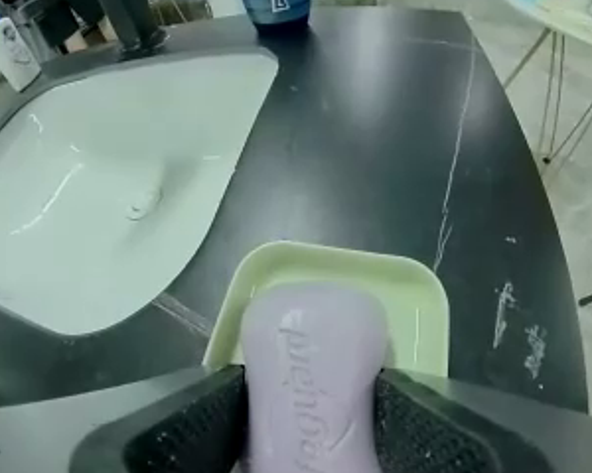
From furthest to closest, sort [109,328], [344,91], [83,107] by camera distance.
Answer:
1. [83,107]
2. [344,91]
3. [109,328]

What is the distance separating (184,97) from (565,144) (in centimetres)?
158.9

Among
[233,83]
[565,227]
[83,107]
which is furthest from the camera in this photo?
[565,227]

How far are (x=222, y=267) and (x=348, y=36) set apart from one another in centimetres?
25.0

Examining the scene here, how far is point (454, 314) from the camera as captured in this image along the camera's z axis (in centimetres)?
11.6

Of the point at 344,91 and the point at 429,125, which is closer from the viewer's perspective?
the point at 429,125

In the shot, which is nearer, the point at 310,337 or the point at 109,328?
the point at 310,337

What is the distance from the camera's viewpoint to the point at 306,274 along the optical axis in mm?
138

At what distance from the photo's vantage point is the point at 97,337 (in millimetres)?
136

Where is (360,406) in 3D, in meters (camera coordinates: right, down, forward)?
(0.020, 0.055, 0.088)

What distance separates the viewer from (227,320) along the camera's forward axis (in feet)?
0.396

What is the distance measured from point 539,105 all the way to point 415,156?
1.707 meters

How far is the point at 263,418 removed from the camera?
8.9cm

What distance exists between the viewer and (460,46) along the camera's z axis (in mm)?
223

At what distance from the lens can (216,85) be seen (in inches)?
10.05

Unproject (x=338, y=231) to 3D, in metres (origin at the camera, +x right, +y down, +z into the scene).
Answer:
(0.021, -0.002, 0.146)

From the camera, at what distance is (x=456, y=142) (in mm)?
164

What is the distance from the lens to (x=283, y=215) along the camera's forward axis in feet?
0.511

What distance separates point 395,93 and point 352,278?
0.479 feet

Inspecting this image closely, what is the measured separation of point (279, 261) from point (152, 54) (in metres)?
0.332

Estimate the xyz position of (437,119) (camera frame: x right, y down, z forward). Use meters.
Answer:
(0.093, -0.078, 0.177)

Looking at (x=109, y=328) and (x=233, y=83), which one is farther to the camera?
(x=233, y=83)
